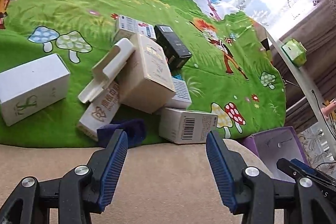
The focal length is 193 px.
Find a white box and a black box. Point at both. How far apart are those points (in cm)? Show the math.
White box: pixel (30, 88), depth ≈ 14.7 cm
Black box: pixel (172, 49), depth ≈ 33.3 cm
Offset in the image plane ≈ 15.2 cm
Depth offset = 33.3 - 14.7 = 18.6 cm
Straight-line distance = √(offset in the image plane² + depth offset²) = √(15.2² + 18.6²) = 24.0 cm
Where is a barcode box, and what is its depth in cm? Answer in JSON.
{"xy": [188, 125], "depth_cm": 22.4}
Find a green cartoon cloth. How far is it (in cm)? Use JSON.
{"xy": [106, 18], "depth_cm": 35.1}
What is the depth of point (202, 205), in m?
0.131
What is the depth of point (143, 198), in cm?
12.3
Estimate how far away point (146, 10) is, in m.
0.462
